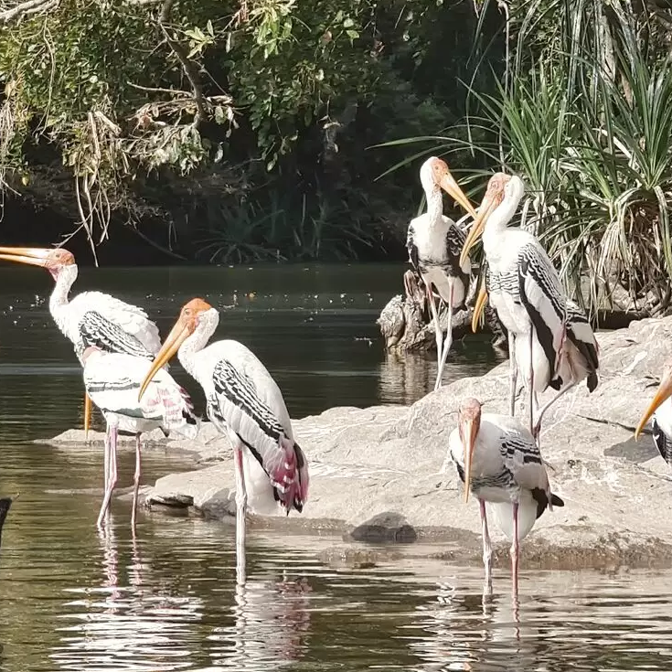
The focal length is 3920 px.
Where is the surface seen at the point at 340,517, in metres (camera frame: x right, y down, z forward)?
(0.02, 0.96, 20.69)

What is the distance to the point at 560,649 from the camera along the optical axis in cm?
1466

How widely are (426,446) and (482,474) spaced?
5.67 metres

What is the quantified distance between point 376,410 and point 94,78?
7538 mm

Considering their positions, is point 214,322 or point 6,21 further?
point 6,21

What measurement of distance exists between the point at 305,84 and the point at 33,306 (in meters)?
32.4

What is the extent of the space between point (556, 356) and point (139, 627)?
21.3 feet

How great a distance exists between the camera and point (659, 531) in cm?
1911

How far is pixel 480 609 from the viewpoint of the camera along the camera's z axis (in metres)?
16.3

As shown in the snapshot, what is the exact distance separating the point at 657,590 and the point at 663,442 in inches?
32.4

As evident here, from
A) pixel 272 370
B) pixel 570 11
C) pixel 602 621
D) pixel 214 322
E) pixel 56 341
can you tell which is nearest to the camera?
pixel 602 621

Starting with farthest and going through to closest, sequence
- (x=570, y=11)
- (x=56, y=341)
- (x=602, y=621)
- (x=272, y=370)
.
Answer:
1. (x=56, y=341)
2. (x=272, y=370)
3. (x=570, y=11)
4. (x=602, y=621)

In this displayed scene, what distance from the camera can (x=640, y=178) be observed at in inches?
1156

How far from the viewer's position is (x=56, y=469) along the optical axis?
24963 millimetres

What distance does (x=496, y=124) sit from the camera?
31552mm

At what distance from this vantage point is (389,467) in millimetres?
22875

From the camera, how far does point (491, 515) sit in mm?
19329

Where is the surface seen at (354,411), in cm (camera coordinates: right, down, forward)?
(12, 51, 2639)

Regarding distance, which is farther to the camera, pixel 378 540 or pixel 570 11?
pixel 570 11

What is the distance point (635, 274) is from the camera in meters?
30.1

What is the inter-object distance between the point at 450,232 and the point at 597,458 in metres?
8.69

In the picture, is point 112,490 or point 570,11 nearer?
point 112,490

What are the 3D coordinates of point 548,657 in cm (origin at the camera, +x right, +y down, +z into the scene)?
(78, 118, 1436)
